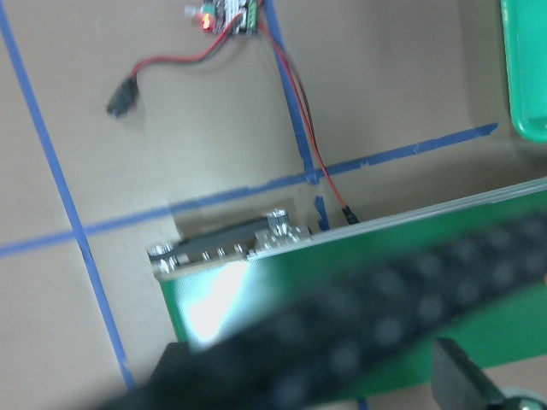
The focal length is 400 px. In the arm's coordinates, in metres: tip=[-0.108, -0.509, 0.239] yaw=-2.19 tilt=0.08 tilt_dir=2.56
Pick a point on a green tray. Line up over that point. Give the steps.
Green tray: at (525, 16)
Going straight down, the gripper lands at: (289, 235)
Error right in the image ≈ 0.222 m
Error up in the image ≈ 0.189 m
Image right, in the arm's axes = (cos(yaw), sin(yaw)) = (cos(-2.19), sin(-2.19)) = (-0.580, -0.814)
Image up, in the arm's axes = (-sin(yaw), cos(yaw)) = (0.814, -0.580)
Move = error right · image right + error up · image up = 0.222 · (-0.580, -0.814) + 0.189 · (0.814, -0.580) = (0.025, -0.290) m
Goal = tip + move = (-0.108, -0.509) + (0.025, -0.290) = (-0.083, -0.799) m
Distance to move = √(0.025² + (-0.290)²) = 0.291 m
Lined up before moving (within 0.02 m)? 0.291 ≥ 0.02, so no
